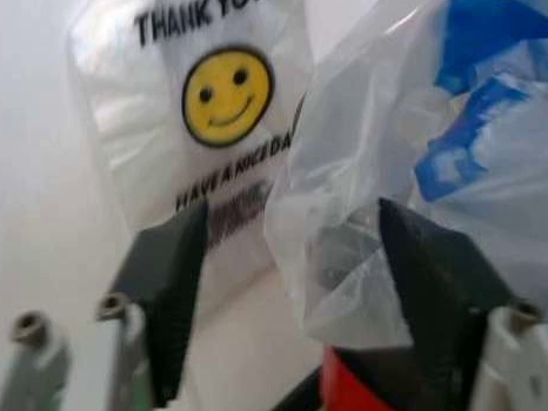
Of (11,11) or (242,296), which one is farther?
(242,296)

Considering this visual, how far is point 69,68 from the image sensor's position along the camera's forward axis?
0.399m

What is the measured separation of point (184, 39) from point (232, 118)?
0.290 feet

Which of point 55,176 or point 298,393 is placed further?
point 298,393

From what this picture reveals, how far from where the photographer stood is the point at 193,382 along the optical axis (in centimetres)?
51.0

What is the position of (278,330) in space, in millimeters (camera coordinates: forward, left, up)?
(573, -7, -143)

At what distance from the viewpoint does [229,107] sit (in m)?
0.478

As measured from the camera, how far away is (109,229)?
0.437 m

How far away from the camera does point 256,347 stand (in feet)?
1.826

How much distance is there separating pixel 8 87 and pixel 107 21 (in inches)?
4.27

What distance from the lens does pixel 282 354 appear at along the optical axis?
582mm

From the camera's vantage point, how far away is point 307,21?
1.751 ft

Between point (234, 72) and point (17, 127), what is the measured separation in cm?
24.3

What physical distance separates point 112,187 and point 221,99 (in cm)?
15.1

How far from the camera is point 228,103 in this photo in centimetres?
47.7

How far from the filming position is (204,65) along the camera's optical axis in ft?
1.508

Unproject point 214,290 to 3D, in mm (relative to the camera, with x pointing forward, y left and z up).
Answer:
(499, 77, -85)

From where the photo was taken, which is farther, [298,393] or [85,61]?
[298,393]

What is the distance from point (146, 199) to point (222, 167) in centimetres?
9.8

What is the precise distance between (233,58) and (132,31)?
125 millimetres

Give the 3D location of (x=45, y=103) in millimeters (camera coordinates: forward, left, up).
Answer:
(391, 236, 79)
